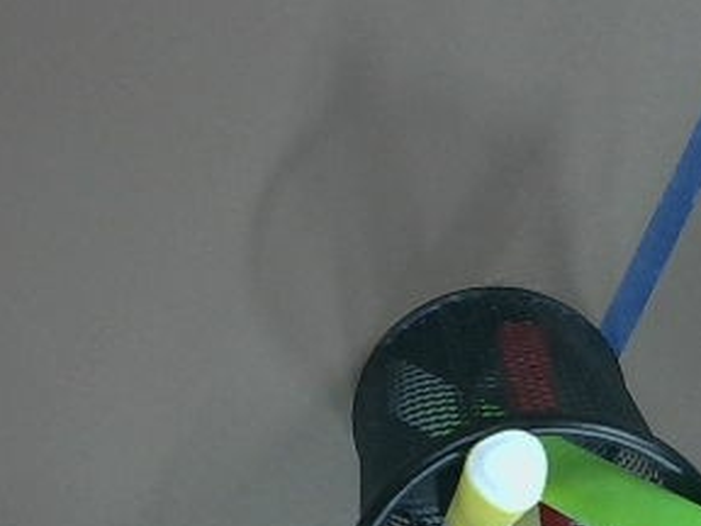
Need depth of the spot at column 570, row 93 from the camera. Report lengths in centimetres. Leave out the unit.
31.5
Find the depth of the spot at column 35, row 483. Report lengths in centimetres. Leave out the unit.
34.9
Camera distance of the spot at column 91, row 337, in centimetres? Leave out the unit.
33.5
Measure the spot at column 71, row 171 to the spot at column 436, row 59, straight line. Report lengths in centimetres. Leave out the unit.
10.7
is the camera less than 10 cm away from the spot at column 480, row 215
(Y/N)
N
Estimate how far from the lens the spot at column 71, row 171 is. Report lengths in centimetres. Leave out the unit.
32.1
